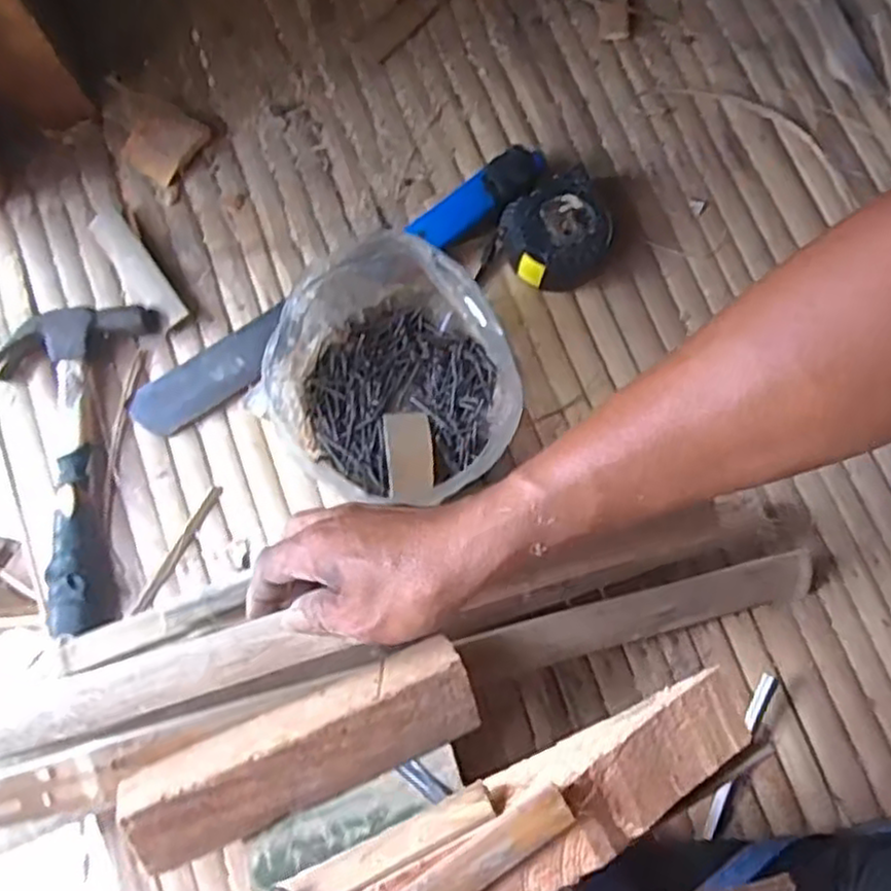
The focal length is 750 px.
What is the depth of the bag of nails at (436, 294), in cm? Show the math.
Edges: (248, 395), (524, 395)
True span: about 18.9 cm
Span in the image = 524 - 248 = 276 px
Depth = focal length * true span / span in the image = 750 * 18.9 / 276 = 51.4 cm
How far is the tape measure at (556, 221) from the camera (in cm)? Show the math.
Edges: (509, 264), (606, 208)
True span: about 8.6 cm
Span in the image = sqrt((606 - 509)^2 + (264 - 208)^2) = 112 px
Depth = focal length * true span / span in the image = 750 * 8.6 / 112 = 57.6 cm
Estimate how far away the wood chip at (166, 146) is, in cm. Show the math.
Edges: (188, 116), (138, 172)
True span: about 6.0 cm
Span in the image = sqrt((188 - 138)^2 + (172 - 116)^2) = 75 px
Depth = focal length * true span / span in the image = 750 * 6.0 / 75 = 60.0 cm
